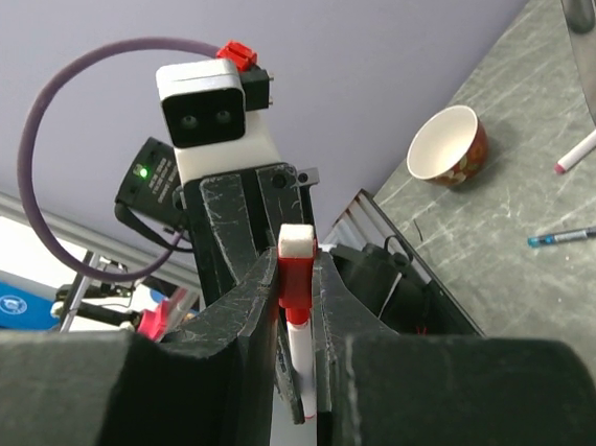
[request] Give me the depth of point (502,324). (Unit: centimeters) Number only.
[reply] 44
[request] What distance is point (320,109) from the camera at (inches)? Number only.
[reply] 27
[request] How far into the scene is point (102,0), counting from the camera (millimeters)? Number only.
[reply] 551
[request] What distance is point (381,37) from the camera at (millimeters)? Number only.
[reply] 643
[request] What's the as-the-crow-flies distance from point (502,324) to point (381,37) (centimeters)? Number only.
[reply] 47
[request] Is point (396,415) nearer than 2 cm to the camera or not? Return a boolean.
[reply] false
